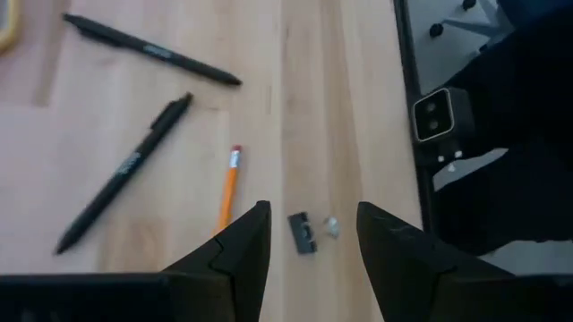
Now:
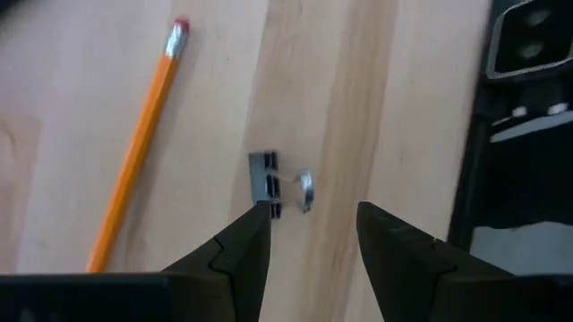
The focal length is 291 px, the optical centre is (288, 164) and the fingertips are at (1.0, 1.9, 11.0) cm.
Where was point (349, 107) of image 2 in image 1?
[341, 177]
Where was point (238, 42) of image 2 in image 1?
[269, 152]
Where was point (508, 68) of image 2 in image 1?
[426, 136]
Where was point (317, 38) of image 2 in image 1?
[312, 139]
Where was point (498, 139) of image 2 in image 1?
[438, 181]
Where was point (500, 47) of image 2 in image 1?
[417, 124]
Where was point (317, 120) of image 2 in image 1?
[324, 189]
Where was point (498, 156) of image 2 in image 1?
[443, 196]
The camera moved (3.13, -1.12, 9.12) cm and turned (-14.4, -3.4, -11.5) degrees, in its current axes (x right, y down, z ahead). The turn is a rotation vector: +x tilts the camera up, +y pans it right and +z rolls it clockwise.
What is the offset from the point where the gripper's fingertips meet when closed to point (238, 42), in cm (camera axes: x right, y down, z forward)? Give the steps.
In image 1: (269, 152)
Lens distortion: small
Without the rotation = (269, 152) rotated by (14.4, 3.4, 11.5) degrees = (296, 75)
Parallax in x = 296 - 238 = 58 px
Pixels from centre = 296 - 288 = 8 px
Depth = (focal length * move right - pixels from centre * move ahead) / parallax = (291 * 3.13 - 8 * 9.12) / 58 = (910.83 - 72.96) / 58 = 837.87 / 58 = 14.4 cm
Right of the camera = (x - centre x) * depth / focal length = (238 - 288) * 14.4 / 291 = -2.5 cm
Down from the camera = (y - centre y) * depth / focal length = (42 - 164) * 14.4 / 291 = -6.0 cm
Offset = (right, down, depth) - fingertips = (-2.5, -6.0, 14.4) - (1.0, 1.9, 11.0) = (-3.5, -7.9, 3.4) cm
Between the fingers? no
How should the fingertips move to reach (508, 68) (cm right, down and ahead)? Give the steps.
In image 1: (426, 136)
Lens distortion: small
Without the rotation = (426, 136) rotated by (14.4, 3.4, 11.5) degrees = (466, 90)
Parallax in x = 466 - 508 = -42 px
Pixels from centre = 466 - 288 = 178 px
Depth = (focal length * move right - pixels from centre * move ahead) / parallax = (291 * 3.13 - 178 * 9.12) / (-42) = (910.83 - 1623.36) / (-42) = -712.53 / (-42) = 17.0 cm
Right of the camera = (x - centre x) * depth / focal length = (508 - 288) * 17.0 / 291 = 12.9 cm
Down from the camera = (y - centre y) * depth / focal length = (68 - 164) * 17.0 / 291 = -5.6 cm
Offset = (right, down, depth) - fingertips = (12.9, -5.6, 17.0) - (1.0, 1.9, 11.0) = (11.9, -7.5, 6.0) cm
Between the fingers? no
